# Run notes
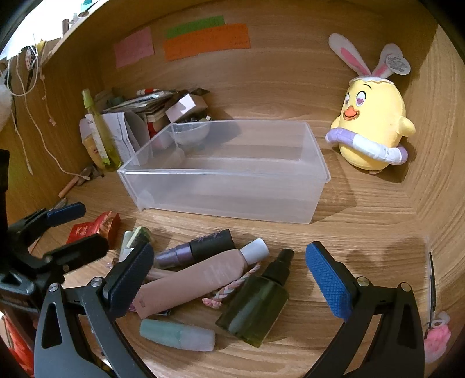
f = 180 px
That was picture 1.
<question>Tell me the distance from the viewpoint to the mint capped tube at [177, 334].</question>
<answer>114 mm.</answer>
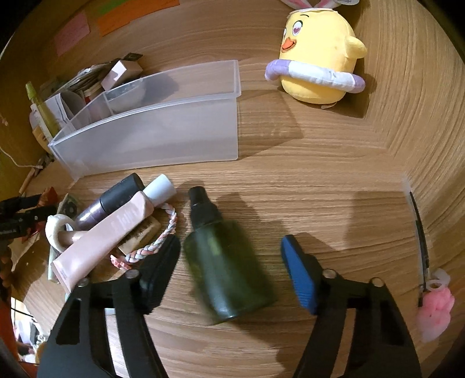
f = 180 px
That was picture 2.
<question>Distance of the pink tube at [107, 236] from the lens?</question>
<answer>116 mm.</answer>
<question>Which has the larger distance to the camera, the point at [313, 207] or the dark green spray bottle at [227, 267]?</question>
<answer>The point at [313, 207].</answer>
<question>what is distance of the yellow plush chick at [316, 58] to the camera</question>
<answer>164 mm.</answer>
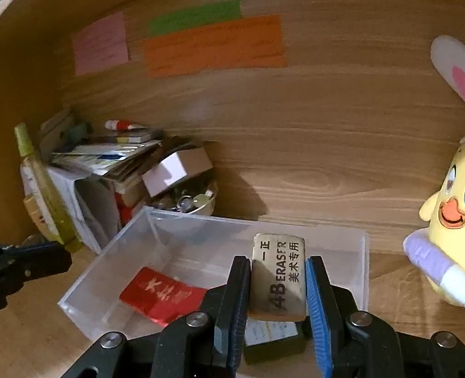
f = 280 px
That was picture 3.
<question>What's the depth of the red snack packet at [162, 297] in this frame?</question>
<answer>283 mm.</answer>
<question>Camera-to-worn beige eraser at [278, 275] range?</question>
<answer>115 mm.</answer>
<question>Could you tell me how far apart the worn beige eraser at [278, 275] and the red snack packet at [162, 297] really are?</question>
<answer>209 mm.</answer>
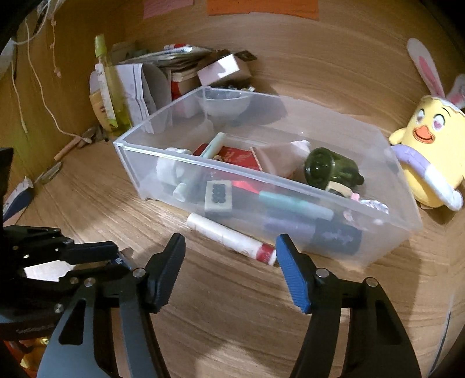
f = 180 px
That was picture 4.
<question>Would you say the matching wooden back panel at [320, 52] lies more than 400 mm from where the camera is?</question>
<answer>No.</answer>
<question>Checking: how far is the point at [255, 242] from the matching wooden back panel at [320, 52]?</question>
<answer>318 mm.</answer>
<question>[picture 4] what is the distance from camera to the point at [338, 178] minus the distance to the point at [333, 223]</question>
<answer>41 mm.</answer>
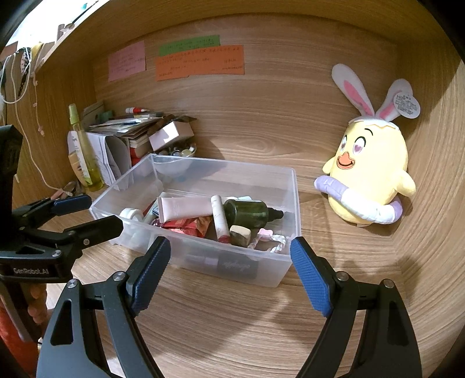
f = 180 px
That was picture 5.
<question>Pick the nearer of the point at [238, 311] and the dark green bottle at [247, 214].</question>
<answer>The point at [238, 311].</answer>
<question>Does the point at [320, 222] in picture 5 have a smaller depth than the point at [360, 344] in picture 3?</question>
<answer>No.</answer>
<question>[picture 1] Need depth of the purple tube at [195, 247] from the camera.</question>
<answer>174 mm.</answer>
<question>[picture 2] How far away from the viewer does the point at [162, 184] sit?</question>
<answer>142 mm.</answer>
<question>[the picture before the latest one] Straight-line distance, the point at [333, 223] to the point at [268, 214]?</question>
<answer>47 mm.</answer>
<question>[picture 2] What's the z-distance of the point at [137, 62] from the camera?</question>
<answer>295 mm.</answer>
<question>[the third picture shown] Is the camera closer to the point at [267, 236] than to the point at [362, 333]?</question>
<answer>No.</answer>
